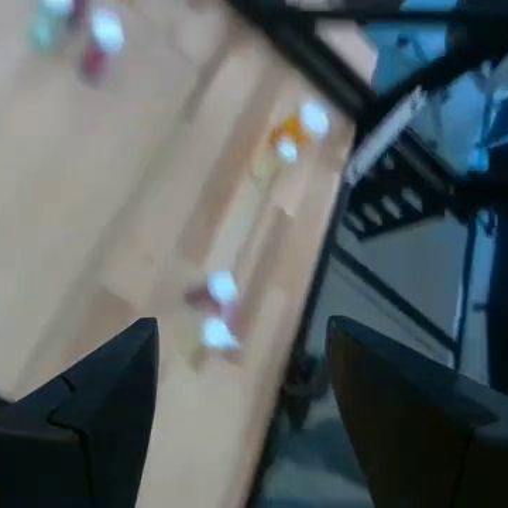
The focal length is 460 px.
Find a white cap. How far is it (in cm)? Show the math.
Position in the image: (313, 115)
Endpoints: (301, 105), (327, 131)
Span in pixels = sqrt((327 - 301)^2 + (131 - 105)^2) = 37 px
Physical span ≈ 4.5 cm
Depth = focal length * physical span / span in pixels = 460 * 4.5 / 37 = 55.9 cm
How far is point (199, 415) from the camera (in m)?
0.455
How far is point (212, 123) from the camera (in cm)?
56.1
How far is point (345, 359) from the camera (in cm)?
9.4
